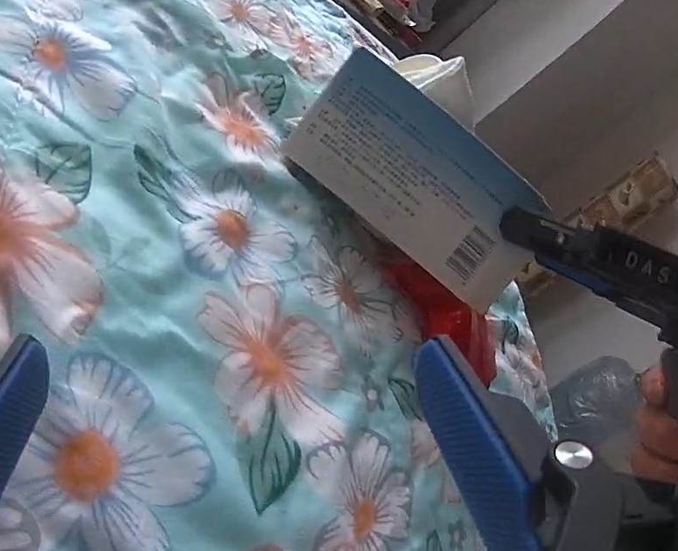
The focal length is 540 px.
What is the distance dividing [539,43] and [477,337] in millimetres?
1386

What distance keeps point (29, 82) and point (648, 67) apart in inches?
77.04

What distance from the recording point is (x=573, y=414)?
1.58 m

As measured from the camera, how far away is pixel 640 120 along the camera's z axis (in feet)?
5.67

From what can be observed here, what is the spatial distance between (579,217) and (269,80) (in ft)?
5.29

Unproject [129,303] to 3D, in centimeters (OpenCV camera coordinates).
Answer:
(-6.7, 1.0, 16.3)

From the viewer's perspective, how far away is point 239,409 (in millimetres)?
179

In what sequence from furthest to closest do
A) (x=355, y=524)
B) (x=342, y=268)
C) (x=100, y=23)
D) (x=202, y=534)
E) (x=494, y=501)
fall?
(x=342, y=268) > (x=100, y=23) > (x=355, y=524) > (x=202, y=534) > (x=494, y=501)

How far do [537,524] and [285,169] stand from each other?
0.783 feet

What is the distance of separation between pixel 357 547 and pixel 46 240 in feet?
0.52

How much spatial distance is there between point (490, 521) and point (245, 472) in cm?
9.9

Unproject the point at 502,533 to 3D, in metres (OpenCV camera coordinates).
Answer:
(0.031, 0.046, 0.084)

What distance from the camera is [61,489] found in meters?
0.12

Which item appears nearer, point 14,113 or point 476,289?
point 14,113

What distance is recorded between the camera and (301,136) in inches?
11.14

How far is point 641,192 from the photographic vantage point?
1531mm

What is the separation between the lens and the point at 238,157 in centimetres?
25.0

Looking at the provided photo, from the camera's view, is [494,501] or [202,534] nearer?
[494,501]

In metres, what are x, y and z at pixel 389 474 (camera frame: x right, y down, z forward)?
(0.025, 0.088, 0.225)

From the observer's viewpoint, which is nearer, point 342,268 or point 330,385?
point 330,385

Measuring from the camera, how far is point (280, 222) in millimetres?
256

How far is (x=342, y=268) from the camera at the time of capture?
280 mm

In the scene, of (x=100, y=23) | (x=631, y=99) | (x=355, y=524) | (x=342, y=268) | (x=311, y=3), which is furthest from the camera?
(x=631, y=99)
